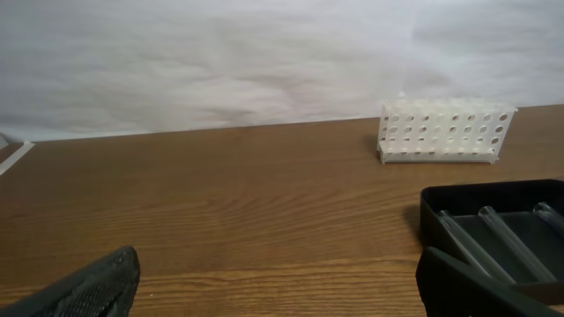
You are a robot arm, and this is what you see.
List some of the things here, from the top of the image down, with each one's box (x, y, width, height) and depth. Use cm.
- white test tube rack: [377, 99, 139, 65], 45.0 cm
- black plastic tray: [420, 180, 144, 125], 34.0 cm
- glass test tube: [533, 202, 31, 36], 34.0 cm
- glass test tube: [479, 206, 78, 76], 33.5 cm
- glass test tube: [438, 210, 78, 74], 28.9 cm

